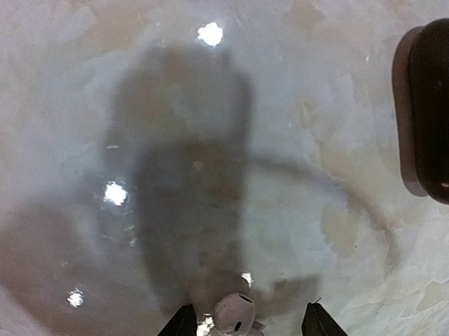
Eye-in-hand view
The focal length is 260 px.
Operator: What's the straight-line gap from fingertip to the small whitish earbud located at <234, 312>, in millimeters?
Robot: The small whitish earbud located at <234, 312> sits 12 millimeters from the gripper's fingertips.
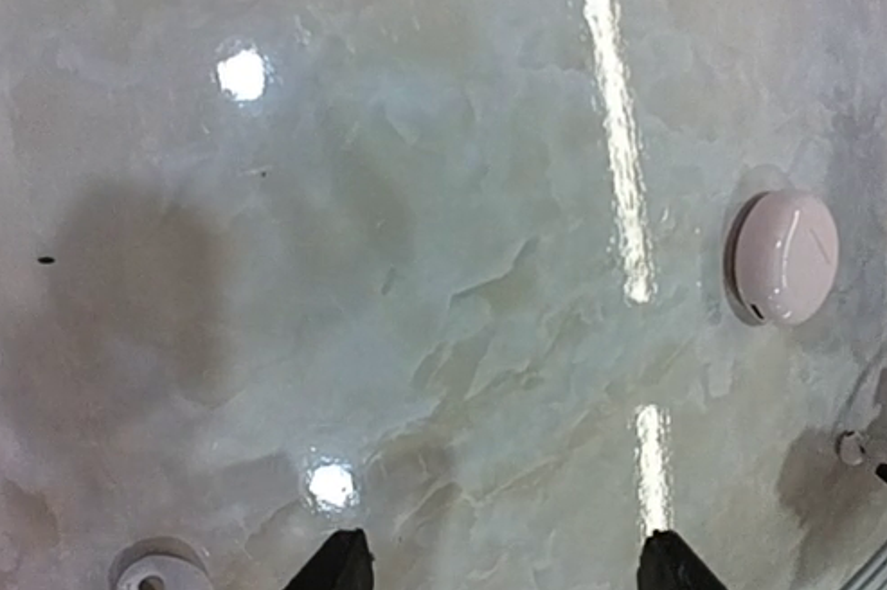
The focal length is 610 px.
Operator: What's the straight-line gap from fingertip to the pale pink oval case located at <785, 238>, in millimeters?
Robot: The pale pink oval case located at <785, 238> sits 147 millimeters from the gripper's fingertips.
